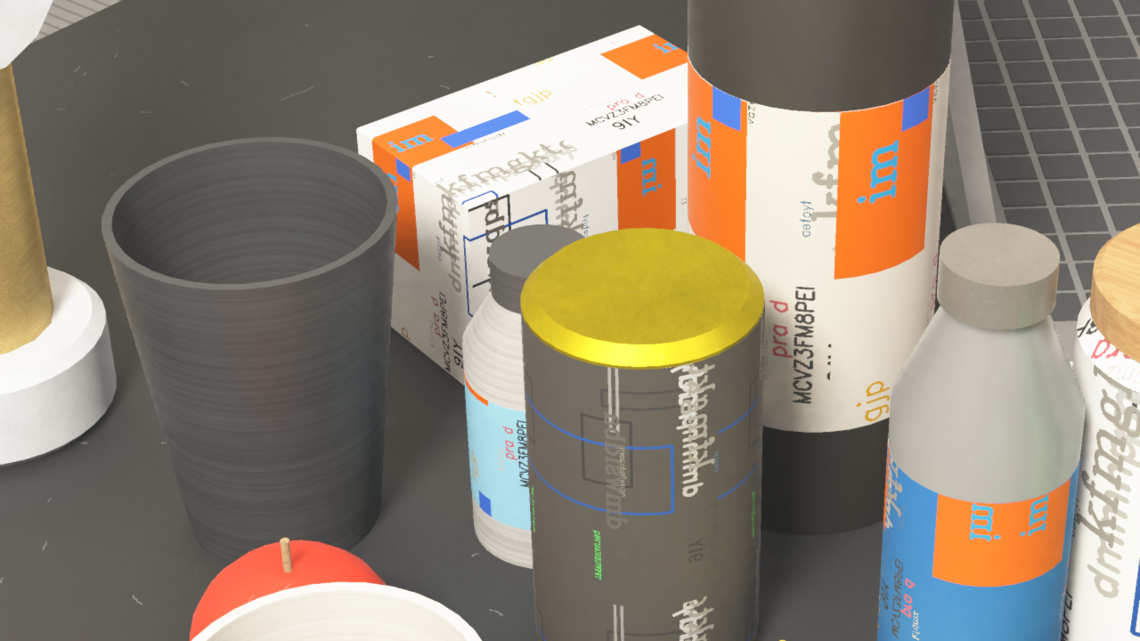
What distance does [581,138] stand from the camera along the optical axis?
813mm

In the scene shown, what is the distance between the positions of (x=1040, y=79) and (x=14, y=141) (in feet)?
1.379

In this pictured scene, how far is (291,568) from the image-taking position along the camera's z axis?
0.661m

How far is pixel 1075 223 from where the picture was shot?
2.885 ft

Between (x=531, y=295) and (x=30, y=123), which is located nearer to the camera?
(x=531, y=295)

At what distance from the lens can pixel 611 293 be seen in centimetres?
65.0

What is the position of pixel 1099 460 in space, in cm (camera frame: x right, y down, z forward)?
(14.0, 3.7, 64.1)

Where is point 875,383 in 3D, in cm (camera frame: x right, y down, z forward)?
(9.2, 1.9, 72.7)

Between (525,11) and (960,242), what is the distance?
0.477 m

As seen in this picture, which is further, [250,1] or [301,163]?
[250,1]

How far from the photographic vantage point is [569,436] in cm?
64.9

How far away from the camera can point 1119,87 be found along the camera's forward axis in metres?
0.963

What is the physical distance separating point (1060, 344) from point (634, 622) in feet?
0.471

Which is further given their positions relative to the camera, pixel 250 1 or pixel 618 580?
pixel 250 1

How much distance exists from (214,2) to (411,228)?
0.999 feet

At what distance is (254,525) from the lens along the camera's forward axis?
735 millimetres

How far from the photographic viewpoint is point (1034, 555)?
636mm
